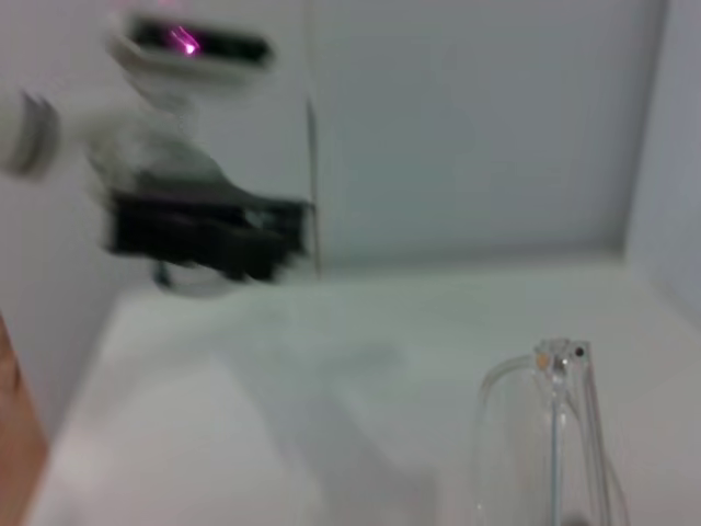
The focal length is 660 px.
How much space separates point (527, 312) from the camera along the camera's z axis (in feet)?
2.15

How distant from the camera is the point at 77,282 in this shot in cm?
79.8

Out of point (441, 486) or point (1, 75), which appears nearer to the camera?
point (441, 486)

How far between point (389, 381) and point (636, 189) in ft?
1.35

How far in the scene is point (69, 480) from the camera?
47.3 cm

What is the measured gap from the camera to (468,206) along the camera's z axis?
80.0cm

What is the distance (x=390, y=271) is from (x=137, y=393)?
0.30 metres

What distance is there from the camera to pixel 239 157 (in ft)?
2.42

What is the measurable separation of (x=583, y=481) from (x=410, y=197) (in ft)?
1.35

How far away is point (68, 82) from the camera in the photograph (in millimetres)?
682

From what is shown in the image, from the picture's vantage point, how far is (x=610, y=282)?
27.85 inches

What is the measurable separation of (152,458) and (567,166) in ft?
1.83

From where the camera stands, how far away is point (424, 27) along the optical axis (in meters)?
0.69

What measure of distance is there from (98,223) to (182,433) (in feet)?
1.13

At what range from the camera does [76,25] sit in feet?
2.15

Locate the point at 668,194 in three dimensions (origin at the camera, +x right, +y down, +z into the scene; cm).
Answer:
(33.2, -7.6, 71.6)

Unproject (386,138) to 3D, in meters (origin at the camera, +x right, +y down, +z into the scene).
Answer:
(0.032, -0.142, 0.745)

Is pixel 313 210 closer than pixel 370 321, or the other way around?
pixel 370 321

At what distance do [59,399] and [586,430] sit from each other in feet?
2.24

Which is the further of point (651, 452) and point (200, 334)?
point (200, 334)

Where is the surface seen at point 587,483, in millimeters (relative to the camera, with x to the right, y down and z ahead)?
(156, 148, 453)

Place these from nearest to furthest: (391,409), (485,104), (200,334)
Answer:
(391,409) → (200,334) → (485,104)

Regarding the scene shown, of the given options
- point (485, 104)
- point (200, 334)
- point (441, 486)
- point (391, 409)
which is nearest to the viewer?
point (441, 486)
